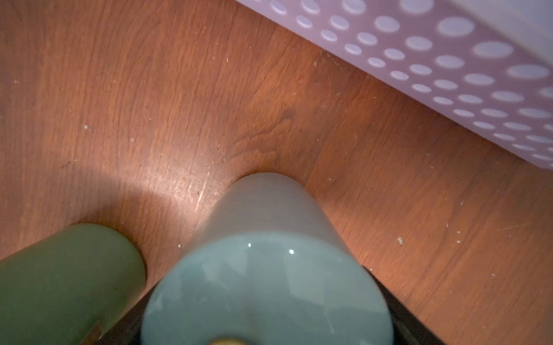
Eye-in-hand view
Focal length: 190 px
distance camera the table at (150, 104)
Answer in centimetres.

13 centimetres

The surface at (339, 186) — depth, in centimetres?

14 centimetres

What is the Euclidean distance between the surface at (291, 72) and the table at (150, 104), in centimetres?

10 centimetres

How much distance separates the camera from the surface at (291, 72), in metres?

0.13 metres

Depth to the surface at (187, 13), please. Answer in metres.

0.12 metres

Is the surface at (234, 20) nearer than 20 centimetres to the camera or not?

yes

